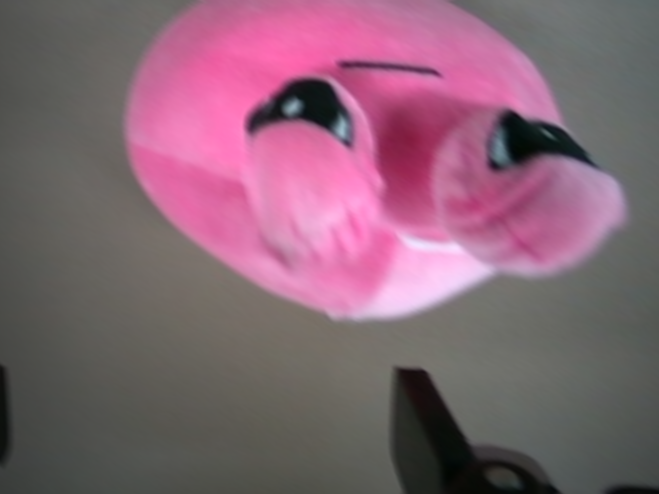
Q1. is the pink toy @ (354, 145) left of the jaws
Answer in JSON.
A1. {"answer": false}

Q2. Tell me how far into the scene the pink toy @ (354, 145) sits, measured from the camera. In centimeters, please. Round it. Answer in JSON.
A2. {"answer_cm": 17}

